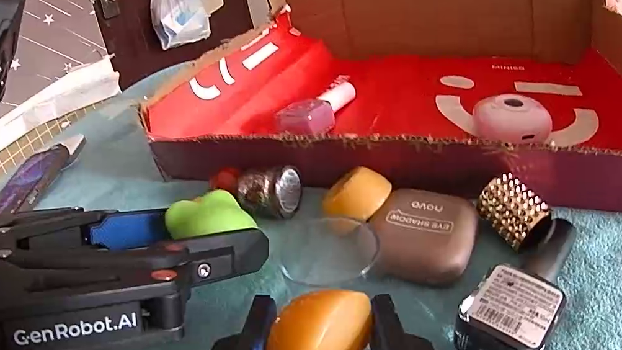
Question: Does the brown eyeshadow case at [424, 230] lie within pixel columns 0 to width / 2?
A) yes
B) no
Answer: B

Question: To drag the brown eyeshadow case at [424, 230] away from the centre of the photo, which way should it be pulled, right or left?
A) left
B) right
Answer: B

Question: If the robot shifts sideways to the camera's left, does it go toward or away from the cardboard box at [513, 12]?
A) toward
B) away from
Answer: B

